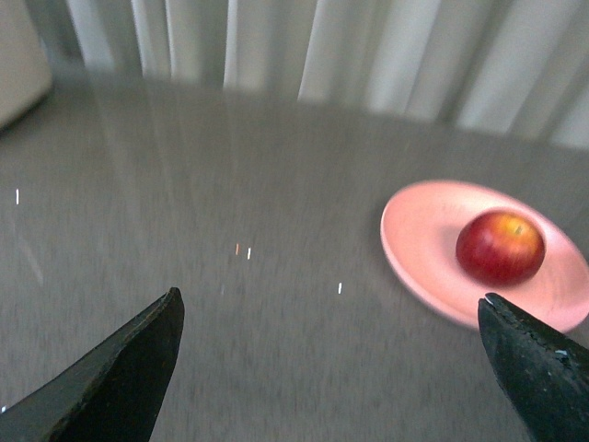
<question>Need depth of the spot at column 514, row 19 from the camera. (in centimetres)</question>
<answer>I'd say 56.4 centimetres.</answer>
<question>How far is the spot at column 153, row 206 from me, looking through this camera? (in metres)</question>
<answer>About 0.447 metres.</answer>
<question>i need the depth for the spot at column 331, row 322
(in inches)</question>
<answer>It's roughly 13.5 inches from the lens.</answer>
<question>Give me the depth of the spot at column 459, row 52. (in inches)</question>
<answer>The depth is 23.9 inches.</answer>
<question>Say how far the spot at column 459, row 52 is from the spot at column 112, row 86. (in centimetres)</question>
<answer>They're about 63.2 centimetres apart.</answer>
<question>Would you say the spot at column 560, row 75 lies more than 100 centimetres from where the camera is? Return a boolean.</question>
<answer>False</answer>
